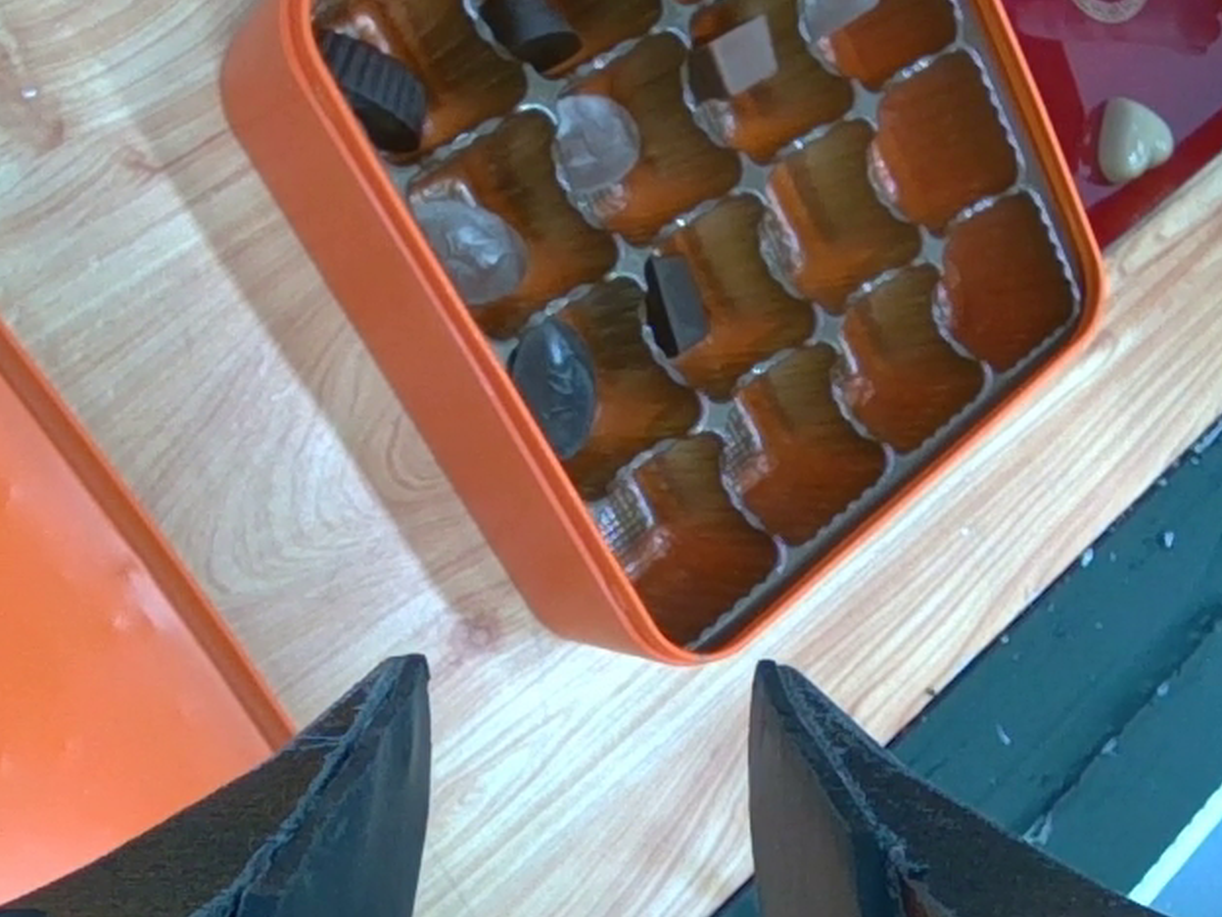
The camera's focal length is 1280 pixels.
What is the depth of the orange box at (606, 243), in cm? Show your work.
Real size ≈ 19.4 cm
Edge pixels: (389, 377), (998, 3)
Apparent size = sqrt((998 - 389)^2 + (377 - 3)^2) = 715 px
Distance from the camera = focal length * real size / apparent size = 1280 * 19.4 / 715 = 34.7 cm
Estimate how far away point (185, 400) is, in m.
0.300
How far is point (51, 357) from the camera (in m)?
0.285
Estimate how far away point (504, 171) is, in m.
0.305
